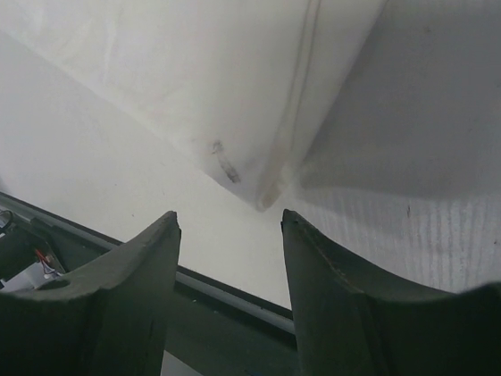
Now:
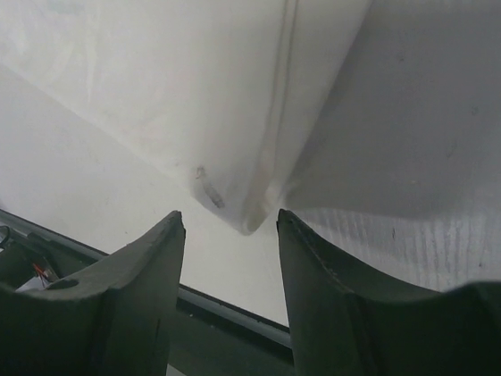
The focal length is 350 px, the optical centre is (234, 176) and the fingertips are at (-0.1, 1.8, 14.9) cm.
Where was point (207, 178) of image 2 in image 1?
[223, 153]
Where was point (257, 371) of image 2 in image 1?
[259, 358]
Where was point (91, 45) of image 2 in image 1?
[111, 20]
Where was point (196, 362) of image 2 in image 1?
[196, 349]
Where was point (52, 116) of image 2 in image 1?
[65, 95]
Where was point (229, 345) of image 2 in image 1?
[231, 331]
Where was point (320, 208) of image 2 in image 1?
[333, 187]
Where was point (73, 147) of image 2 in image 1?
[85, 128]
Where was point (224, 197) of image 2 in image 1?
[240, 172]
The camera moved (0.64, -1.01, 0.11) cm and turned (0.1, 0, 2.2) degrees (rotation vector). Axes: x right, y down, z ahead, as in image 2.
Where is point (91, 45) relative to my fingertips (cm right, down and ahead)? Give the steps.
In image 1: (111, 20)
Lens distortion: small, but the parallax is too slight for a reliable depth
Depth ≈ 16.3 cm
Right of the camera = (x - centre x) · depth / focal length = (91 - 234) · 16.3 / 350 = -6.7 cm
Down from the camera = (y - centre y) · depth / focal length = (45 - 176) · 16.3 / 350 = -6.1 cm
From the fingertips = (right, down, depth) - fingertips = (-6.7, -6.1, 16.3) - (-0.1, 1.8, 14.9) = (-6.6, -7.9, 1.4) cm
Is that point where the fingertips would close? no
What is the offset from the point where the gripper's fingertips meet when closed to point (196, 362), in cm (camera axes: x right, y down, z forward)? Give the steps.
In image 1: (196, 349)
Lens distortion: small
Corrected for the turn = (196, 349) rotated by (-0.1, 0, -2.2) degrees = (203, 351)
Disparity in y = 351 - 362 = -11 px
Pixels from centre = 351 - 176 = 175 px
Depth = (focal length · move down - pixels from centre · move ahead) / disparity = (350 · (-1.01) - 175 · 0.11) / (-11) = (-353.5 - 19.25) / (-11) = -372.75 / (-11) = 33.9 cm
Right of the camera ≈ -3.6 cm
Down from the camera ≈ 18.2 cm
From the fingertips = (right, down, depth) - fingertips = (-3.6, 18.2, 33.9) - (-0.1, 1.8, 14.9) = (-3.5, 16.4, 19.0) cm
Is that point where the fingertips would close? no
